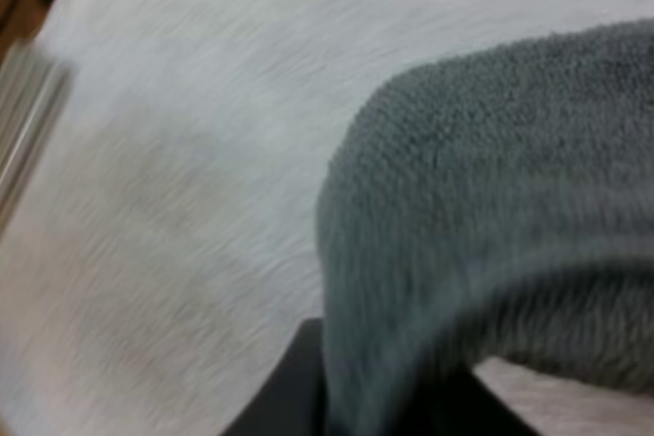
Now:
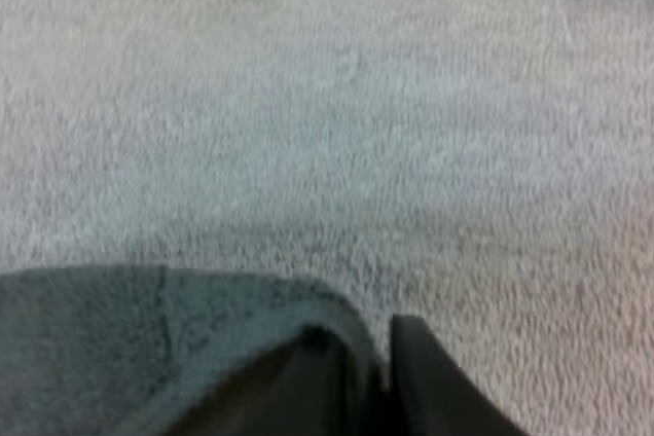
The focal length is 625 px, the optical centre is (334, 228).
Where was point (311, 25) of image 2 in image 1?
out of view
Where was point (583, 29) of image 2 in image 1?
out of view
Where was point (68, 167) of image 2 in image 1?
out of view
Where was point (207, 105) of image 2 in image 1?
out of view
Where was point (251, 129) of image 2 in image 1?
out of view
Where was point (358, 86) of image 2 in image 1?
out of view
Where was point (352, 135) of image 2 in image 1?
out of view
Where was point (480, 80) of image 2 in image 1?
out of view
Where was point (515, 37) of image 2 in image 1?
out of view
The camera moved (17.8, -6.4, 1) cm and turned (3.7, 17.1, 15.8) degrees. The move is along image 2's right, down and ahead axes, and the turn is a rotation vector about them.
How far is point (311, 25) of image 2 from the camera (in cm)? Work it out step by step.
Match in image 1: out of view, so can't triangulate
Depth ≈ 23.8 cm
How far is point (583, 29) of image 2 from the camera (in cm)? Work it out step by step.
Match in image 1: out of view, so can't triangulate
Depth ≈ 20.8 cm
